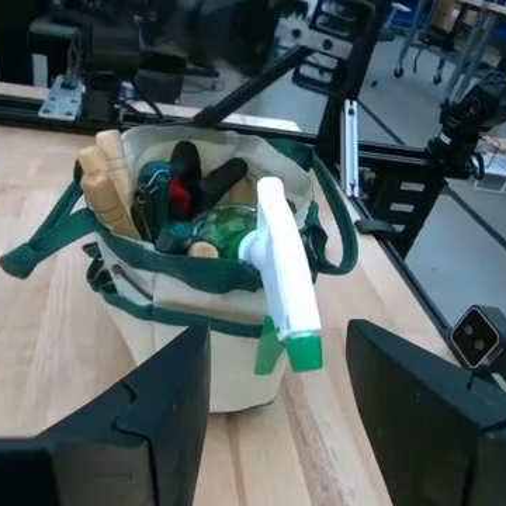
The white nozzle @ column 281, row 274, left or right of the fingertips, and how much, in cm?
Right: 1.1 cm.
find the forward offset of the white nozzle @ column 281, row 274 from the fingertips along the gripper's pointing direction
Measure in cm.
8.9 cm.
